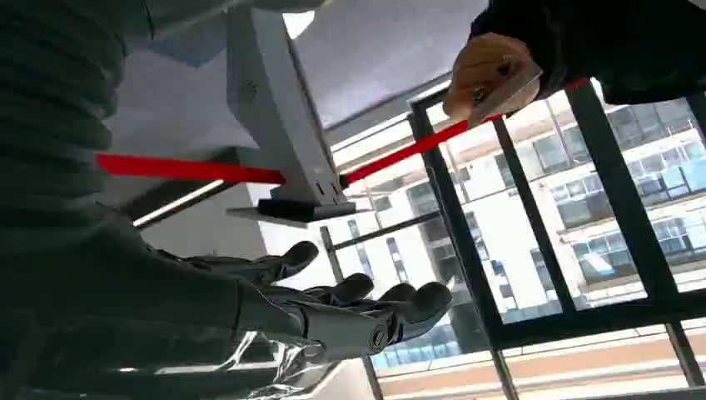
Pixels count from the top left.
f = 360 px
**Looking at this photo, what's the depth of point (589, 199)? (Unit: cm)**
~284.8 centimeters.

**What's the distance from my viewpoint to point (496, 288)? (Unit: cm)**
~313.2 centimeters.

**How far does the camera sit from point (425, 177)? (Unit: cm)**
~342.7 centimeters.

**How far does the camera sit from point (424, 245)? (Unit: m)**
~3.419 meters.

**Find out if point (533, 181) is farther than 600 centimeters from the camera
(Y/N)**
N.

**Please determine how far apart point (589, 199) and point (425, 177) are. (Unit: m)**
~1.354 meters.

